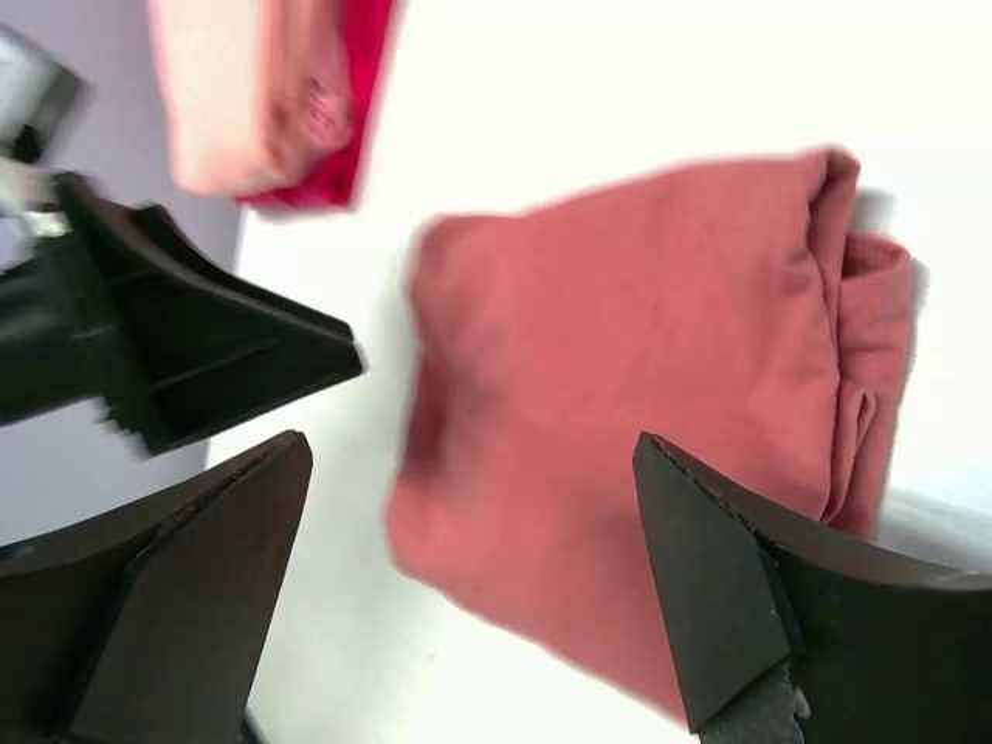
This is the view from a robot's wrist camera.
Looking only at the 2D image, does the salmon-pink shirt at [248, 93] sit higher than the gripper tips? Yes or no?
Yes

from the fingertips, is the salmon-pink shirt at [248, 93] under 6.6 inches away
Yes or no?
No

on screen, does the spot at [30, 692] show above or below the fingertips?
Below

